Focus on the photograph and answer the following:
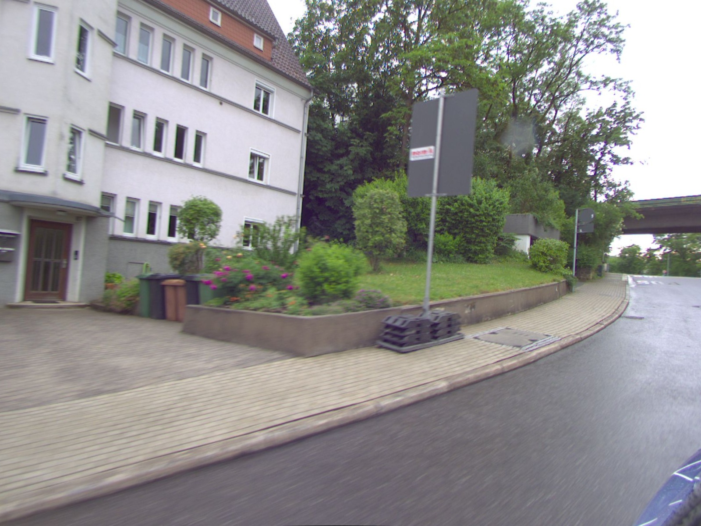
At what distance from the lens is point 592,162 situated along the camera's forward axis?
3922 cm

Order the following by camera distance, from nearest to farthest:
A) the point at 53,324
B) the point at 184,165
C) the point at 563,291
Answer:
the point at 53,324 < the point at 563,291 < the point at 184,165

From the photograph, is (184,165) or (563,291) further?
(184,165)

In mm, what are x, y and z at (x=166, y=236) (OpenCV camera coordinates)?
(-6808, -961, 15876)

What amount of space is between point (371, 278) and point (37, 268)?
30.3 ft

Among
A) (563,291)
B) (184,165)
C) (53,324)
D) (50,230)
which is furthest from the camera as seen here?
(184,165)

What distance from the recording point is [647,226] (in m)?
61.4

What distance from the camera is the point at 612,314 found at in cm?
1140

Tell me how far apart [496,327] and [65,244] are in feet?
38.7

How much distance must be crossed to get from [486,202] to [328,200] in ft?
28.3

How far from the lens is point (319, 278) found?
24.5ft

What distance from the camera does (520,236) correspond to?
64.8 feet

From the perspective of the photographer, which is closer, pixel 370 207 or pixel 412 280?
pixel 412 280

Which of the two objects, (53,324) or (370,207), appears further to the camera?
(370,207)

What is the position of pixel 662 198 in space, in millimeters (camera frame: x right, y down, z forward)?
(37453, -7427, 53311)

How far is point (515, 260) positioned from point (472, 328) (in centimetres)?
1075

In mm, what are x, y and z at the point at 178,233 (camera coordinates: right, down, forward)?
(-5300, -883, 13267)

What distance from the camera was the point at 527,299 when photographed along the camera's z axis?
37.5 feet

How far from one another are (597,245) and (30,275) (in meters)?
28.9

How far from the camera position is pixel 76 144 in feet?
41.2

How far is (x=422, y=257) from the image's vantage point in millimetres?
16963

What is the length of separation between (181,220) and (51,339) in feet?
22.3

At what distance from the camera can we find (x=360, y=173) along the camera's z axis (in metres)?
22.8
